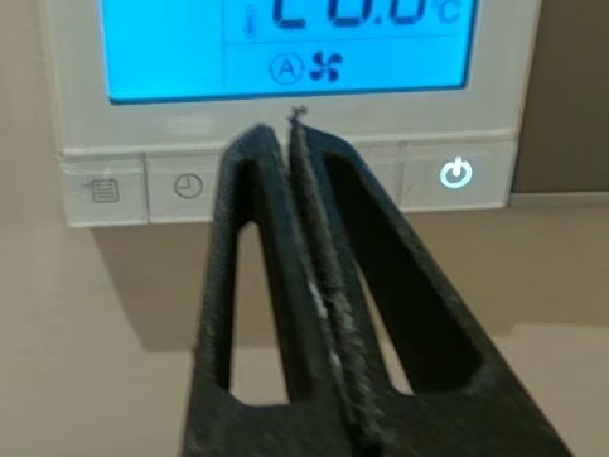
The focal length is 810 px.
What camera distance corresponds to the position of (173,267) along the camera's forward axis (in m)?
0.180

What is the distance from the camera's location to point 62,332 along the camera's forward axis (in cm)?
18.4

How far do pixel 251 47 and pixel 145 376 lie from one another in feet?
0.295

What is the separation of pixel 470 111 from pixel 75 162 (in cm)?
7.3

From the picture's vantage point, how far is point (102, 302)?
181 millimetres

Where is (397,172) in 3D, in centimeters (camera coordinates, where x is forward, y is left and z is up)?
(15.7, -1.7, 1.1)

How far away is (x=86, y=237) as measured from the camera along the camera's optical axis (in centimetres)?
17.2

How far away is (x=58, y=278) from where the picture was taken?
17.6cm

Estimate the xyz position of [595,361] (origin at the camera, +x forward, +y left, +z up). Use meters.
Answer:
(0.212, -0.069, -0.032)

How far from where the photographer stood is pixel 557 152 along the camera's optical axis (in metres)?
0.164

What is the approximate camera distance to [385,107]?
0.152 meters

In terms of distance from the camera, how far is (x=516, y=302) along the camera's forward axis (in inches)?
7.85

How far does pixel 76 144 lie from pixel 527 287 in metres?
0.110

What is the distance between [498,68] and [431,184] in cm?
2.4
